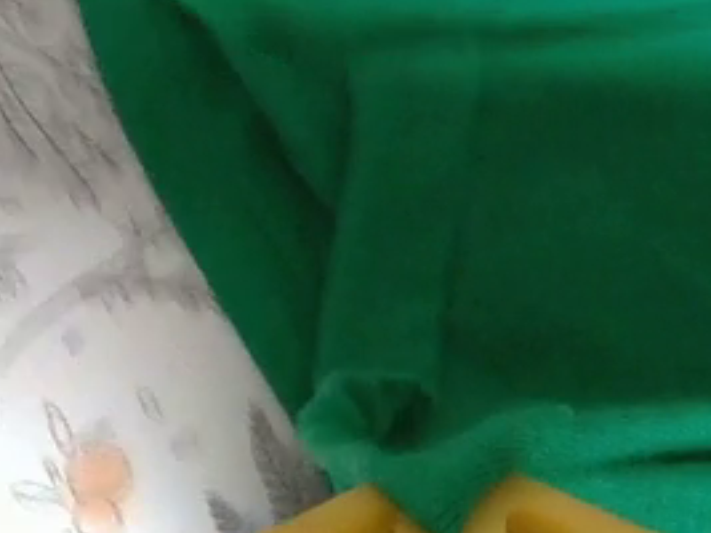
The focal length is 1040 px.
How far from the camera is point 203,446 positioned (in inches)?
9.52

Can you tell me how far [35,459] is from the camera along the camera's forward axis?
0.233 metres

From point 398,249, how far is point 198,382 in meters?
0.054

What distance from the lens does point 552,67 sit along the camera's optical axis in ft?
0.860

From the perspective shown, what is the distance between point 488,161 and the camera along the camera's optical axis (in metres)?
0.254

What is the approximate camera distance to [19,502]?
23.2cm

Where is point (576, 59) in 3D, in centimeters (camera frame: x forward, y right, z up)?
(26.4, 5.8, 5.4)

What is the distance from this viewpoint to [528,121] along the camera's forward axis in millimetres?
259

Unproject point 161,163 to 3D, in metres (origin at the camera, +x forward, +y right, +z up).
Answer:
(0.241, -0.044, 0.024)

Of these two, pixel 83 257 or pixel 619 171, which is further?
pixel 619 171

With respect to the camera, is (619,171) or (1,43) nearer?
(1,43)

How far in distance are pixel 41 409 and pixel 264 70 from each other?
9.0 cm

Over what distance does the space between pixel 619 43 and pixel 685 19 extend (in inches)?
0.89

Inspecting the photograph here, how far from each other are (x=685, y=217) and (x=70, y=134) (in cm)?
15.4

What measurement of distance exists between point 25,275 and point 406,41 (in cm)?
10.4

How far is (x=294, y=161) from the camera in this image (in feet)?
0.795

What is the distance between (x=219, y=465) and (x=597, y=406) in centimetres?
8.8

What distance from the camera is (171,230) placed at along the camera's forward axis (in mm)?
244

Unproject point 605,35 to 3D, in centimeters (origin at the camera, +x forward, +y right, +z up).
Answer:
(26.8, 6.7, 6.1)

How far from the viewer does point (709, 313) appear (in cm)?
26.2
